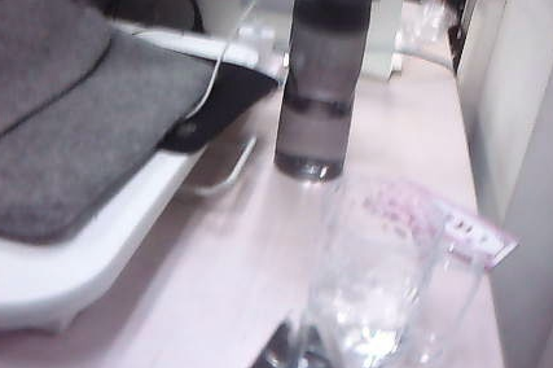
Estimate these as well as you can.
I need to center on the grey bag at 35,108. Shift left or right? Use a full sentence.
Relative to the end effector, the grey bag at 35,108 falls on the left.
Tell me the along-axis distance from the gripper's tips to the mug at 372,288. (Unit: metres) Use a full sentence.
The remaining forward travel before the fingers are even with the mug at 372,288 is 0.185 metres.
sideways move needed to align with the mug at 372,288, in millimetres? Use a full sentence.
To be in line with the mug at 372,288, the fingertips should slide 20 millimetres right.
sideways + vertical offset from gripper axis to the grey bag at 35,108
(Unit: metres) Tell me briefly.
Move the gripper 0.237 metres left and 0.145 metres down.
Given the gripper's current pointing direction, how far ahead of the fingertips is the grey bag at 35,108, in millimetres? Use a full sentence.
The forward distance from the fingertips along the approach axis to the grey bag at 35,108 is 330 millimetres.
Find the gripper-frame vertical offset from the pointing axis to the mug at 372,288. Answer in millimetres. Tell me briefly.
It's 183 millimetres down.
